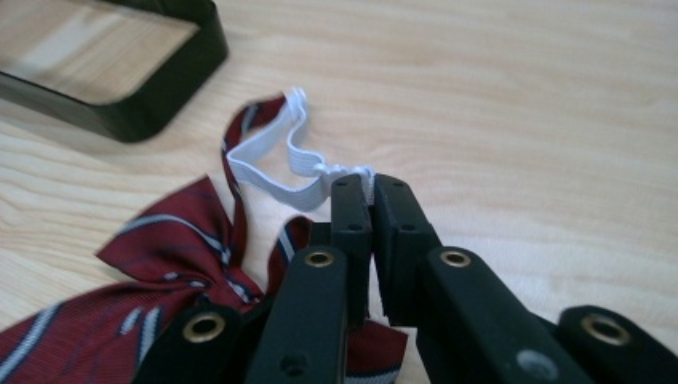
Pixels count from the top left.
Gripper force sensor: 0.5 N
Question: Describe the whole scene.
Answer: A dark red bow tie with pale stripes and a white elastic strap lies on a light wood-grain surface. The black jaws of a gripper reach in from the bottom of the view, with their tips together at the strap. Part of a dark green, round-cornered frame-like object is visible at the upper left.

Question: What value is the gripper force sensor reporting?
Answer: The gripper force sensor reports 0.5 N.

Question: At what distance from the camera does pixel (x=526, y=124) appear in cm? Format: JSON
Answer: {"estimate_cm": 18.8}

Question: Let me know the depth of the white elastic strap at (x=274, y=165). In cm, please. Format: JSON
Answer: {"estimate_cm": 17.9}

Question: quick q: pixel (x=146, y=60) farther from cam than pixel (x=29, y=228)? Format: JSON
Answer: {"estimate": true}

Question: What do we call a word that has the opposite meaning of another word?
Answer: A word with the opposite meaning is called an antonym.

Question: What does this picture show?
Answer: A black gripper is positioned at a white elastic strap attached to a dark red striped bow tie on a light wooden surface.

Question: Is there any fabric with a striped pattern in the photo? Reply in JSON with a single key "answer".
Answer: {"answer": "yes"}

